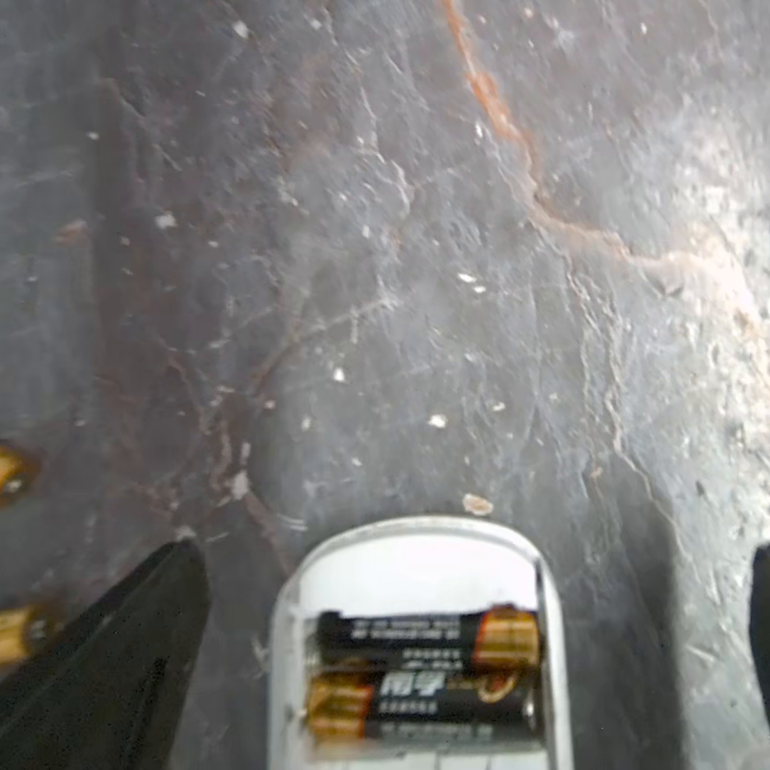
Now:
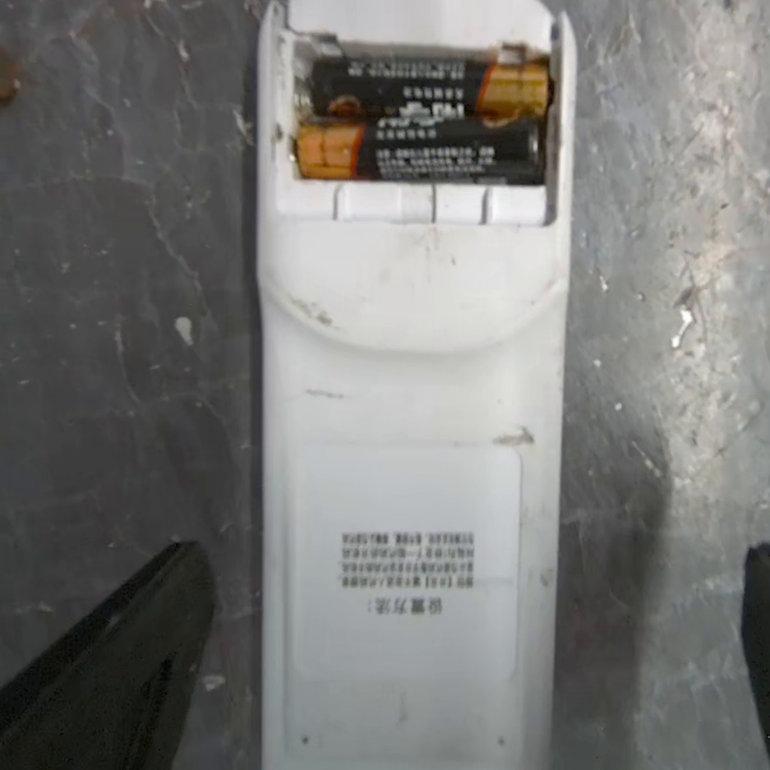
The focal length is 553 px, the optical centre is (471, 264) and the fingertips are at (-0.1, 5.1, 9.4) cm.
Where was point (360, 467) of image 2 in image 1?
out of view
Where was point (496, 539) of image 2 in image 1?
out of view
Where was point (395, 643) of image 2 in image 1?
out of view
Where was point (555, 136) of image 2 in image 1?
[549, 694]
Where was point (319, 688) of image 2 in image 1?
out of view
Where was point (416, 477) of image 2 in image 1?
out of view
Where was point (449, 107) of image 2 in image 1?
[448, 664]
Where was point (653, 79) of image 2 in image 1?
[642, 574]
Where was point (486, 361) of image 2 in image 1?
out of view
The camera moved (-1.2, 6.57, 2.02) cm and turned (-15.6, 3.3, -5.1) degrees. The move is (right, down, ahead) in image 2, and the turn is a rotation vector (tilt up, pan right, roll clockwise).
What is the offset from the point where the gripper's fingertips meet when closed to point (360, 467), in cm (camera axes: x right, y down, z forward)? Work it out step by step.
In image 1: out of view, so can't triangulate
Estimated depth ≈ 9.6 cm
Right of the camera ≈ -1.9 cm
Down from the camera ≈ 3.3 cm
Offset = (right, down, depth) - fingertips = (-1.9, 3.3, 9.6) - (-0.1, 5.1, 9.4) = (-1.8, -1.8, 0.2) cm
Is that point where the fingertips would close? maybe
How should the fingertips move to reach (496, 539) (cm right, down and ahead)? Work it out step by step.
In image 1: out of view, so can't triangulate
Estimated depth ≈ 9.8 cm
Right of the camera ≈ 0.4 cm
Down from the camera ≈ 4.6 cm
Offset = (right, down, depth) - fingertips = (0.4, 4.6, 9.8) - (-0.1, 5.1, 9.4) = (0.5, -0.5, 0.4) cm
Is that point where the fingertips would close? maybe
